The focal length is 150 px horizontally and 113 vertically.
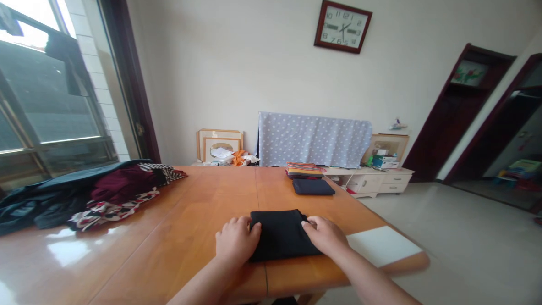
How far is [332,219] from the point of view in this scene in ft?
1.61

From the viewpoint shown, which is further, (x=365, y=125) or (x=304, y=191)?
(x=365, y=125)

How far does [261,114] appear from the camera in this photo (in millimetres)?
1374

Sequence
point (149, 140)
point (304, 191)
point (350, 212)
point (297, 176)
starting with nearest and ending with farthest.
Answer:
point (350, 212) < point (304, 191) < point (297, 176) < point (149, 140)

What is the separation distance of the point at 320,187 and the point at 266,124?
992 mm

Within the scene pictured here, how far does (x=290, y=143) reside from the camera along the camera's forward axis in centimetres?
158.2

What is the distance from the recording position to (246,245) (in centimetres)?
29.7

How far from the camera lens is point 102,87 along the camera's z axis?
1.18 metres

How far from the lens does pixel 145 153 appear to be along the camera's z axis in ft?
4.67

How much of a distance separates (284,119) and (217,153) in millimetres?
880

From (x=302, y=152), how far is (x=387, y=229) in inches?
48.46

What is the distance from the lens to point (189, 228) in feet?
1.39

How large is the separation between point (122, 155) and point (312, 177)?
5.856 ft

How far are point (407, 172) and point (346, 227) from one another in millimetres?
2223

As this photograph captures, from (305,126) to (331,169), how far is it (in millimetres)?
761

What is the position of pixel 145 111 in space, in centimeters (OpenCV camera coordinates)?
(-106.6, -46.5, 131.0)

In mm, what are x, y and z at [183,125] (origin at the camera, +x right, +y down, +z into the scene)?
(-908, -368, 1580)

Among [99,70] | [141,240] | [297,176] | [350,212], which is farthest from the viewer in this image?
[99,70]

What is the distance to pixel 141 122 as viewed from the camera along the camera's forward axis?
4.291 ft

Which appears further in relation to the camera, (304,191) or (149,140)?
(149,140)

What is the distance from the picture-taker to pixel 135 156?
1.42 meters

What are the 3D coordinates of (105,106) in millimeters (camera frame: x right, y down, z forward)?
(-1325, -485, 1249)

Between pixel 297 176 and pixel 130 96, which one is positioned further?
pixel 130 96
